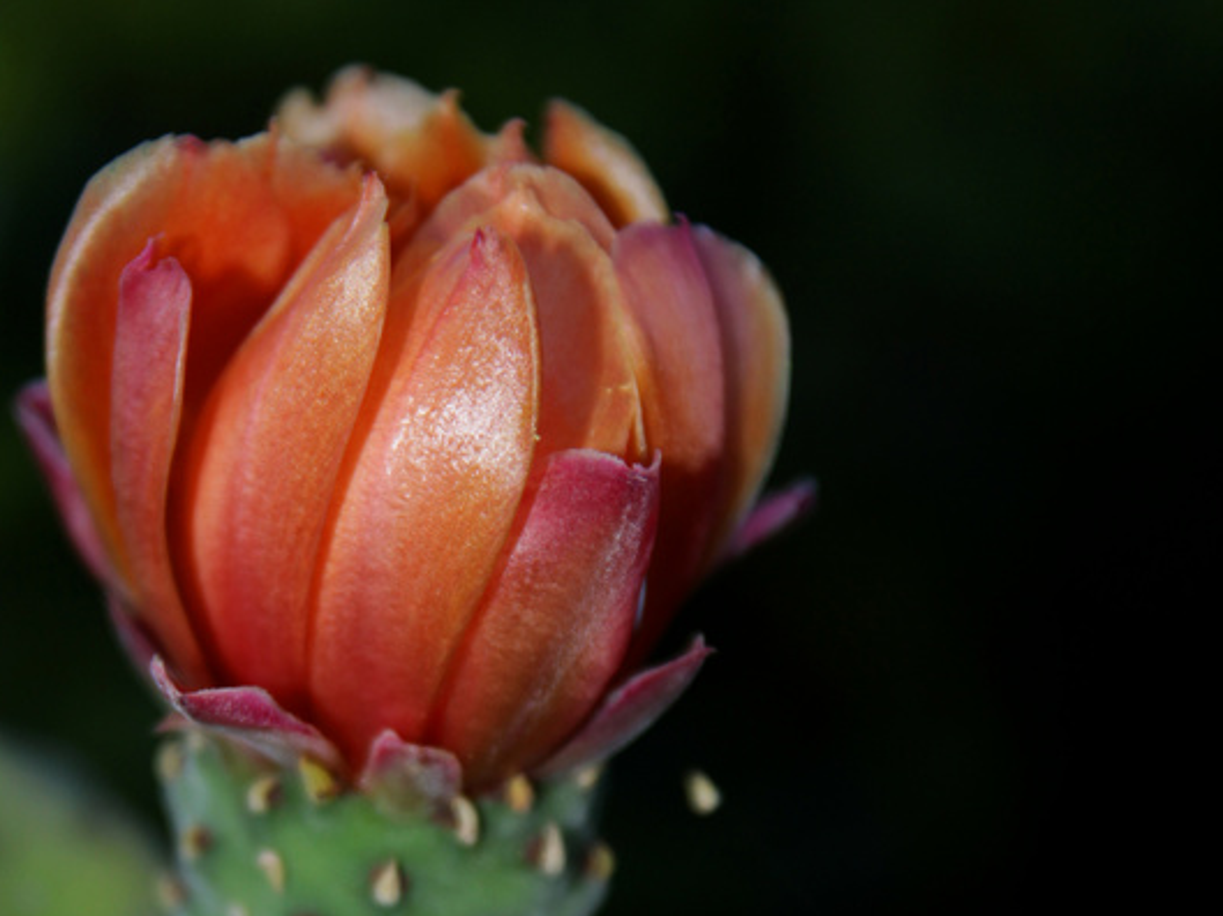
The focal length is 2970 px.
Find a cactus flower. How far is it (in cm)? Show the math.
Pixel: (403, 431)
Opposite edges: (52, 324), (784, 519)
Size in pixels = √((784 - 52)² + (519 - 324)²) = 758 px
Physical size ≈ 4.9 cm
Distance = focal length × physical size / size in pixels = 2970 × 4.9 / 758 = 19.2 cm
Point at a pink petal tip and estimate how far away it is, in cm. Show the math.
Pixel: (629, 711)
Opposite edges: (537, 776), (710, 648)
Size in pixels = √((710 - 537)² + (776 - 648)²) = 215 px
Physical size ≈ 1.5 cm
Distance = focal length × physical size / size in pixels = 2970 × 1.5 / 215 = 20.7 cm
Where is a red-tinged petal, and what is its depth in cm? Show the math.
Pixel: (426, 496)
Opposite edges: (350, 755), (495, 234)
Size in pixels = √((495 - 350)² + (755 - 234)²) = 541 px
Physical size ≈ 3.4 cm
Distance = focal length × physical size / size in pixels = 2970 × 3.4 / 541 = 18.7 cm
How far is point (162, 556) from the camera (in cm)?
19.7
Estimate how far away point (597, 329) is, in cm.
19.0
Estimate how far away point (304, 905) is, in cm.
21.5
